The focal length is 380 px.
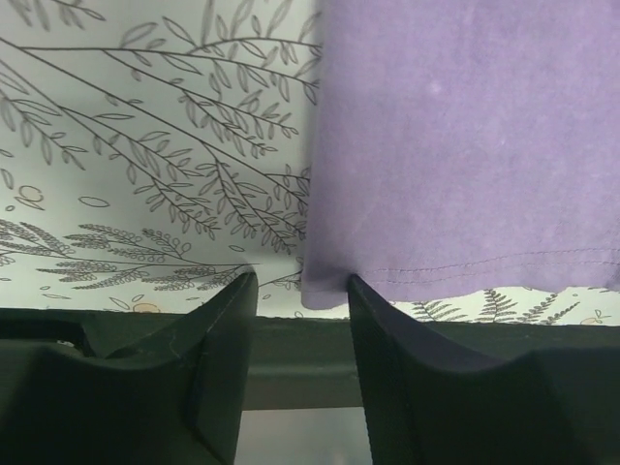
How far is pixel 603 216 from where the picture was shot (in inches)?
5.33

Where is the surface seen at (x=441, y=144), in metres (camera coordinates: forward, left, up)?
(0.106, -0.039, 0.026)

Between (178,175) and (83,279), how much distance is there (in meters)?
0.064

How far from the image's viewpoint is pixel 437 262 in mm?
143

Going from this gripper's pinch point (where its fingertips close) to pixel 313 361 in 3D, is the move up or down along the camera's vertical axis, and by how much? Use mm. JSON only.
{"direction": "down", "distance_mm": 53}

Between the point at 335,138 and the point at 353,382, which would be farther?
the point at 353,382

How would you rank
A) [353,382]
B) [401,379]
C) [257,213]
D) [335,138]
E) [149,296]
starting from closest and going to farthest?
[401,379] → [335,138] → [257,213] → [149,296] → [353,382]

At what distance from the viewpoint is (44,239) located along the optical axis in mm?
122

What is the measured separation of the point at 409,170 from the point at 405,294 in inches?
2.50

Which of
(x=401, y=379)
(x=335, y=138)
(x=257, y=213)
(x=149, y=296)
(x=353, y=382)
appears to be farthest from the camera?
(x=353, y=382)

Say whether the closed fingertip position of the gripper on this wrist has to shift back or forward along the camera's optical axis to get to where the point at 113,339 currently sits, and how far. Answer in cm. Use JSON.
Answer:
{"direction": "forward", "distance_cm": 2.4}

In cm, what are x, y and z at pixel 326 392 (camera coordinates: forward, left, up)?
(25.2, -1.6, -10.4)

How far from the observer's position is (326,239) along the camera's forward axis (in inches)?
5.14

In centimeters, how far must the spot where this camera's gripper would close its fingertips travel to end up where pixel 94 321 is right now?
9.0

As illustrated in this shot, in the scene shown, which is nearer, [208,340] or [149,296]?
[208,340]

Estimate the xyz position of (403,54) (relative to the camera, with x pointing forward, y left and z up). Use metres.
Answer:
(0.088, -0.023, 0.042)

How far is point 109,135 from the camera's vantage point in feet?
0.319

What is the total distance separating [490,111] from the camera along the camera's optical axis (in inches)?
3.99

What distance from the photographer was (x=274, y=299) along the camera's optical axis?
0.533ft

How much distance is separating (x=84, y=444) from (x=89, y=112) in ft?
0.262

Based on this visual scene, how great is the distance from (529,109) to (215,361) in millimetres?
104

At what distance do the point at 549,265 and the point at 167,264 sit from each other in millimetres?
149

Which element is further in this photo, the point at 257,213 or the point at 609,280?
the point at 609,280

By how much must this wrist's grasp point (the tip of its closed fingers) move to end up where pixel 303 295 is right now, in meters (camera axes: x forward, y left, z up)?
(0.007, -0.002, -0.007)

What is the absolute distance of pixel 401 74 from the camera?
0.298ft

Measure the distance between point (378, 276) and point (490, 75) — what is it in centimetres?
7.9

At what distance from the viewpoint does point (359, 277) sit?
137 millimetres
